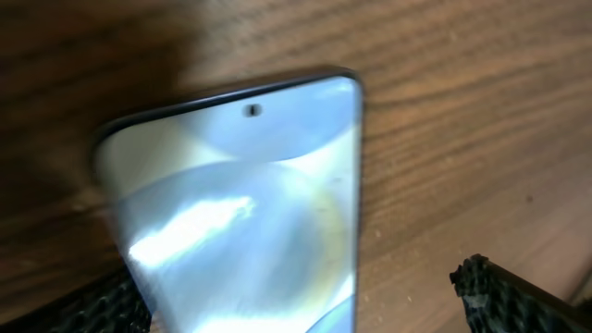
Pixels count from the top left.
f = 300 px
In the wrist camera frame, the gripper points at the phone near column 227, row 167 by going up.
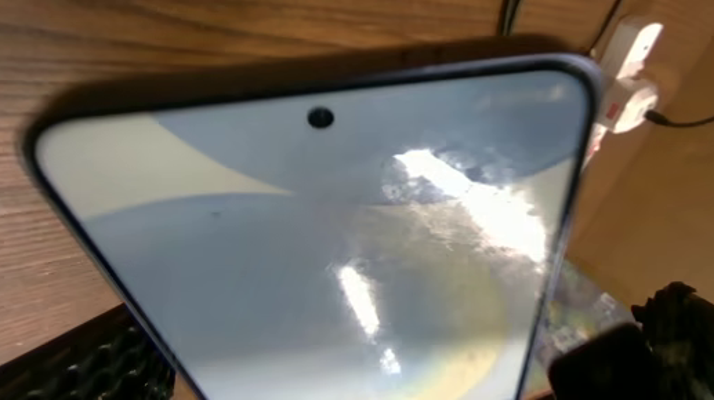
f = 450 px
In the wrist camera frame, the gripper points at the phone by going up.
